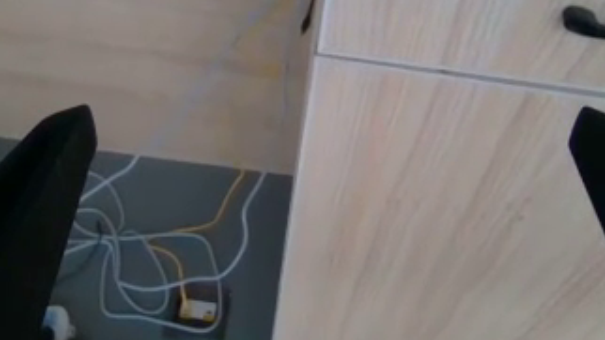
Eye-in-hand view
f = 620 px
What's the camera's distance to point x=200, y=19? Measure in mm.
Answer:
about 1055 mm
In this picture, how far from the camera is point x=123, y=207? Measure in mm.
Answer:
about 1289 mm
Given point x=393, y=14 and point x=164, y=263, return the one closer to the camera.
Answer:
point x=393, y=14
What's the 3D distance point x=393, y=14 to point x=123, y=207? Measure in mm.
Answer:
about 967 mm
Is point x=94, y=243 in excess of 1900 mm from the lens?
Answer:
no
